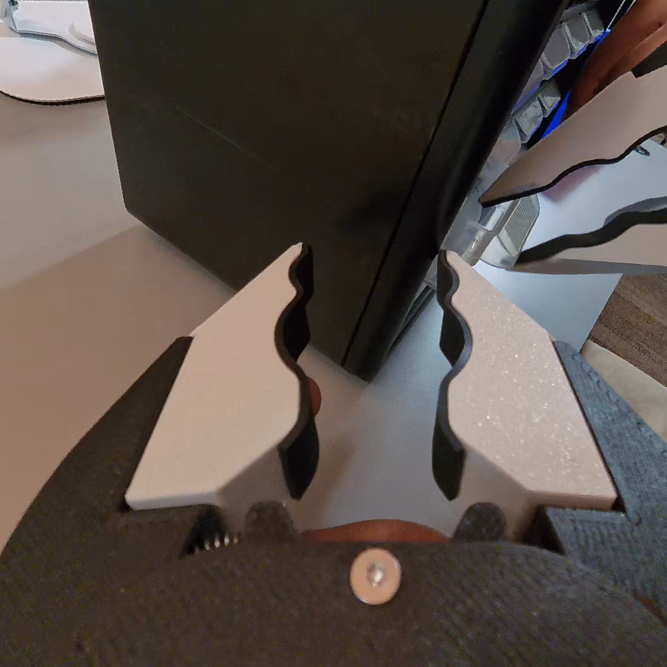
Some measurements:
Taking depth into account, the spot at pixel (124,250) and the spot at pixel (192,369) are 18.0 centimeters apart.
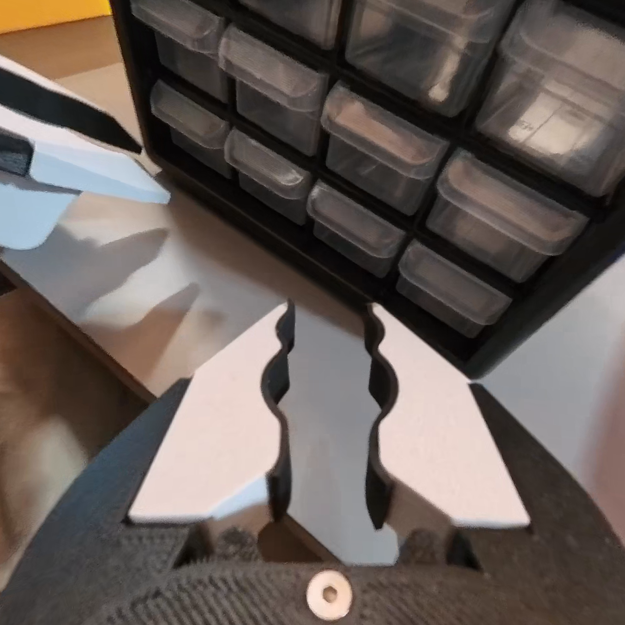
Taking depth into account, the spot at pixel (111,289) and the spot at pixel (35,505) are 15.5 centimeters apart.
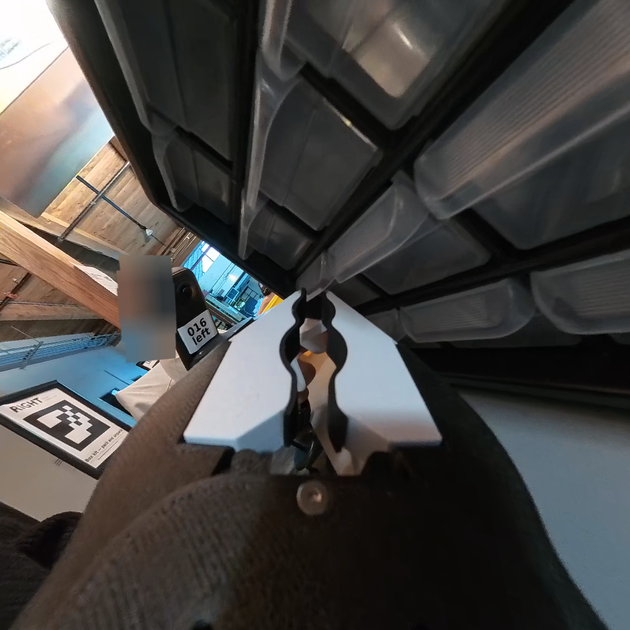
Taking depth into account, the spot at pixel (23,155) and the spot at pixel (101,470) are 230.0 centimeters apart.
